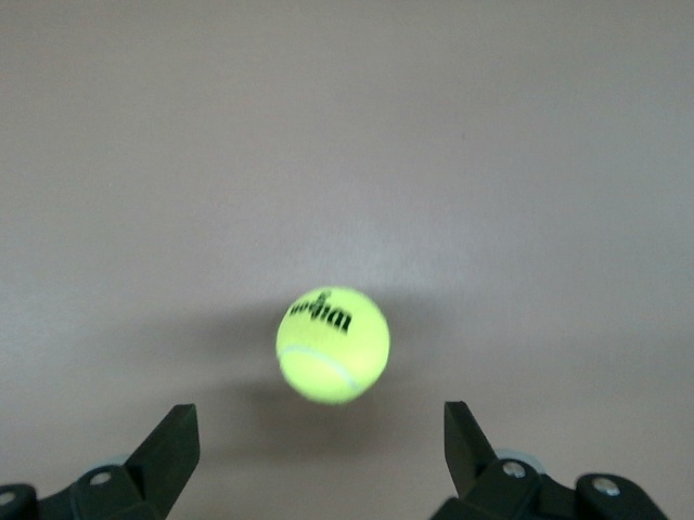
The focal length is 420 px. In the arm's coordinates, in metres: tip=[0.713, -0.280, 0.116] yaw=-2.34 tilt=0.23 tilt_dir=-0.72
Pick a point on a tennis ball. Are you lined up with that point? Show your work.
Tennis ball: pixel (331, 342)
Where the gripper would land: (331, 379)
Error right in the image ≈ 0.000 m
Error up in the image ≈ 0.021 m
Image right, in the arm's axes = (cos(yaw), sin(yaw)) = (cos(-2.34), sin(-2.34)) = (-0.696, -0.718)
Image up, in the arm's axes = (-sin(yaw), cos(yaw)) = (0.718, -0.696)
Move = error right × image right + error up × image up = 0.000 × (-0.696, -0.718) + 0.021 × (0.718, -0.696) = (0.015, -0.015) m
New position = tip + move = (0.713, -0.280) + (0.015, -0.015) = (0.728, -0.295) m
Distance to move = √(0.015² + (-0.015)²) = 0.021 m
Lined up (within 0.02 m)? 0.021 ≥ 0.02, so no
